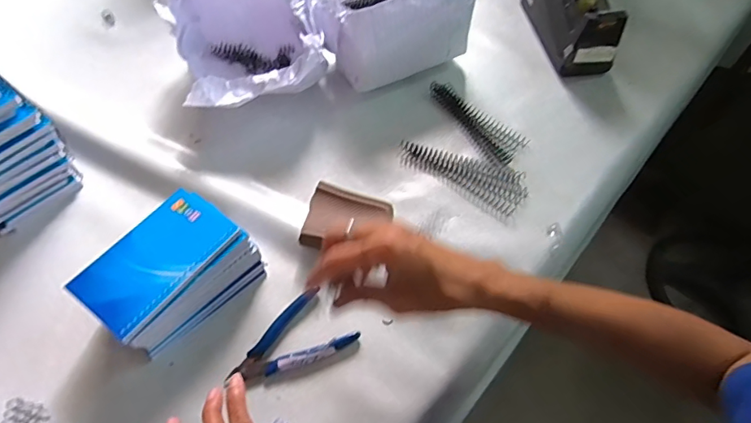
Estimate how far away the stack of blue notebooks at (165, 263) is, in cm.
42.5
